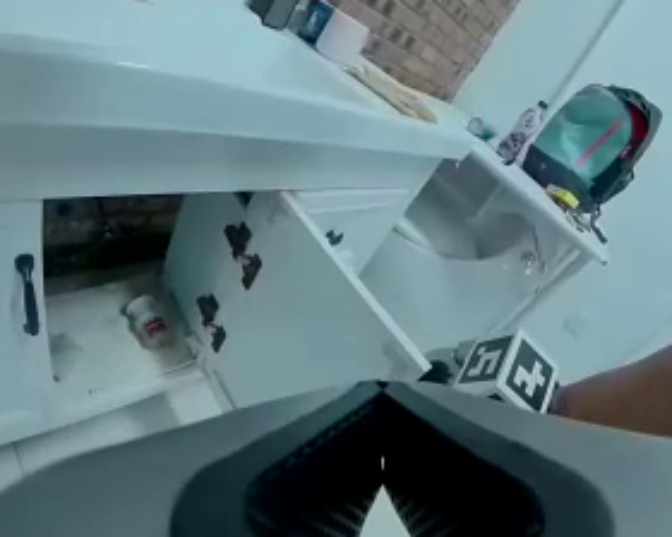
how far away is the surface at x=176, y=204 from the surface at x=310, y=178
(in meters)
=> approx 0.584 meters
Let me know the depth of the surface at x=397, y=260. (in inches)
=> 44.3 inches, roughly.
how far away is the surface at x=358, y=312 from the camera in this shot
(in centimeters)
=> The camera is 42.4 centimeters from the surface at x=358, y=312.
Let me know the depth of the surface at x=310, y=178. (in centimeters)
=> Its depth is about 47.0 centimeters.
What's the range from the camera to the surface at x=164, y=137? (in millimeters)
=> It's roughly 293 millimeters from the lens.
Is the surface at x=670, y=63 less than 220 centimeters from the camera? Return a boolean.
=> true
